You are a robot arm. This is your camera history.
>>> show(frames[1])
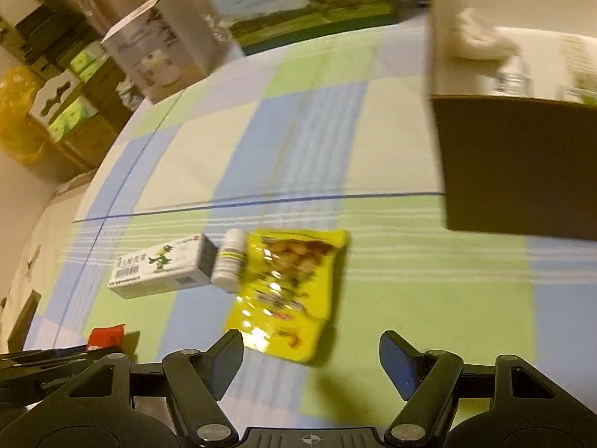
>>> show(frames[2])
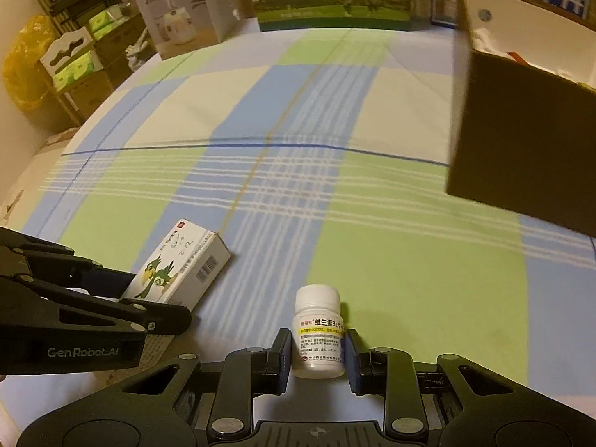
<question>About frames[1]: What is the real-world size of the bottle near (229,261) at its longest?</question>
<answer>5.2 centimeters</answer>
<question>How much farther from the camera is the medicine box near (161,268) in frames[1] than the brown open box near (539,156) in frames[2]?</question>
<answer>13.6 centimeters</answer>
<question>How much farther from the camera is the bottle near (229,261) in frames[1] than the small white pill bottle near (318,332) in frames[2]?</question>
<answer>12.1 centimeters</answer>
